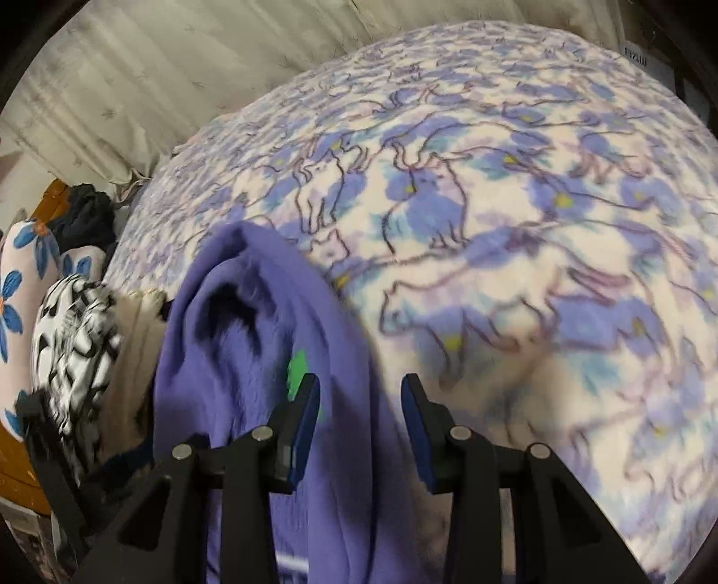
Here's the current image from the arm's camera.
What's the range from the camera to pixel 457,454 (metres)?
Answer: 0.071 m
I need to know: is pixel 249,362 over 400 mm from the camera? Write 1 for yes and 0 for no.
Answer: 0
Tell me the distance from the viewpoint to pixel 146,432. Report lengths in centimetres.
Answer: 21.4 cm
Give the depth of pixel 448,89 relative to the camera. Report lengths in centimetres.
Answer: 25.2 cm
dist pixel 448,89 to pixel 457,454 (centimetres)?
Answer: 38.0 cm
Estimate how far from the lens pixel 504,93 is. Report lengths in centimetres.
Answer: 21.6 cm
